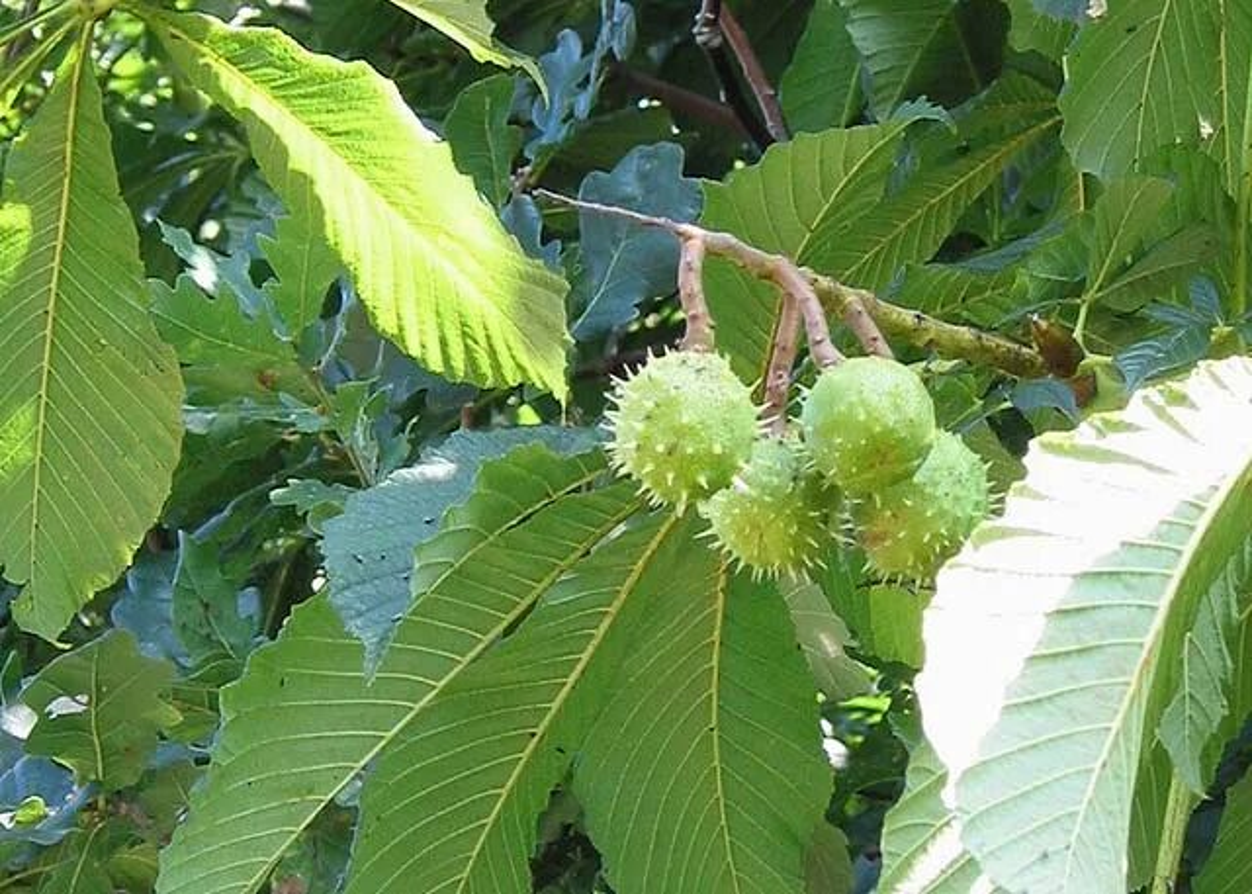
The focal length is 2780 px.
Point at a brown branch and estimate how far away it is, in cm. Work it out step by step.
Pixel: (840, 300)
Edge pixels: (535, 190), (1043, 374)
Span in pixels = sqrt((1043 - 535)**2 + (374 - 190)**2) = 540 px
True span ~ 17.4 cm
Distance = focal length * true span / span in pixels = 2780 * 17.4 / 540 = 89.6 cm
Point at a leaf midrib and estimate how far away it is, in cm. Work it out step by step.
Pixel: (57, 288)
Edge pixels: (30, 585), (89, 22)
Span in pixels = sqrt((89 - 30)**2 + (585 - 22)**2) = 566 px
True span ~ 20.4 cm
Distance = focal length * true span / span in pixels = 2780 * 20.4 / 566 = 100.2 cm
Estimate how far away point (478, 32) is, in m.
0.95
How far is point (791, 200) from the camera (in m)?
0.96
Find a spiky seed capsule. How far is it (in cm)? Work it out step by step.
Pixel: (681, 427)
Edge pixels: (644, 490), (722, 358)
Span in pixels = sqrt((722 - 644)**2 + (490 - 358)**2) = 153 px
True span ~ 4.7 cm
Distance = focal length * true span / span in pixels = 2780 * 4.7 / 153 = 85.4 cm
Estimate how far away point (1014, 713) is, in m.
0.68
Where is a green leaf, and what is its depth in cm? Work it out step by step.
Pixel: (384, 202)
Edge pixels: (153, 10), (564, 394)
Span in pixels = sqrt((564 - 153)**2 + (394 - 10)**2) = 562 px
True span ~ 18.9 cm
Distance = focal length * true span / span in pixels = 2780 * 18.9 / 562 = 93.5 cm
